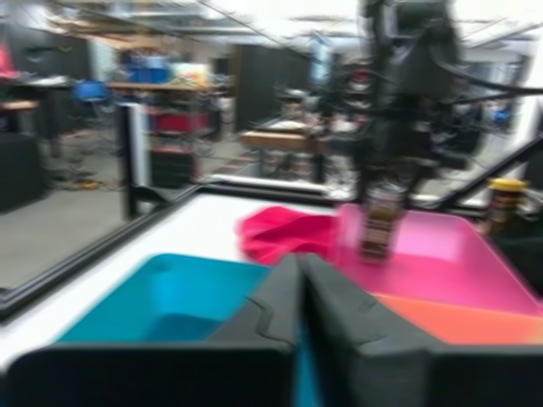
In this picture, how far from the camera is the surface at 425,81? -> Roughly 0.386 metres.
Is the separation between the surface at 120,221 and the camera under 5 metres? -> yes
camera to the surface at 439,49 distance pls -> 0.377 metres, roughly.
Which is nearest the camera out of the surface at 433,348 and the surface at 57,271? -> The surface at 433,348 is nearer the lens.
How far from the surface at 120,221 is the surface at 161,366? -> The distance is about 3.114 metres.
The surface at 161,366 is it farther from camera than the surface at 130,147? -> no
